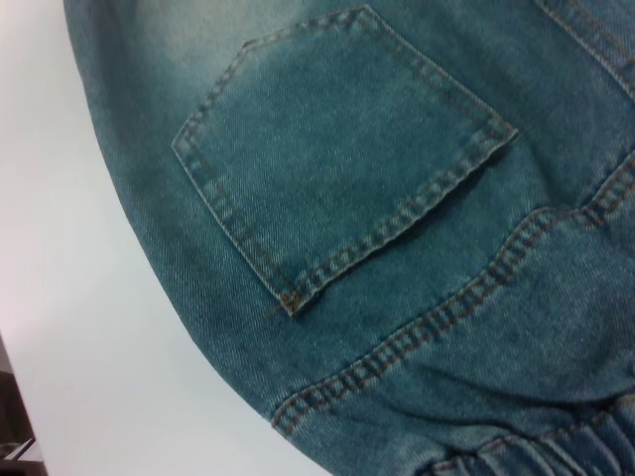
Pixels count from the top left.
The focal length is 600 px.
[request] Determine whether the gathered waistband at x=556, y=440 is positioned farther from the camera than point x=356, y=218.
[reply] No.
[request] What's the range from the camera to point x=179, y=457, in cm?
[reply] ~24.0 cm.
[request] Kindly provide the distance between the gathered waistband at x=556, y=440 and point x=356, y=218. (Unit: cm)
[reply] ~11.1 cm.
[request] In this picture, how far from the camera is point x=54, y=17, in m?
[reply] ~0.363 m.
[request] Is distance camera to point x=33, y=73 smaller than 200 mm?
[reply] No.
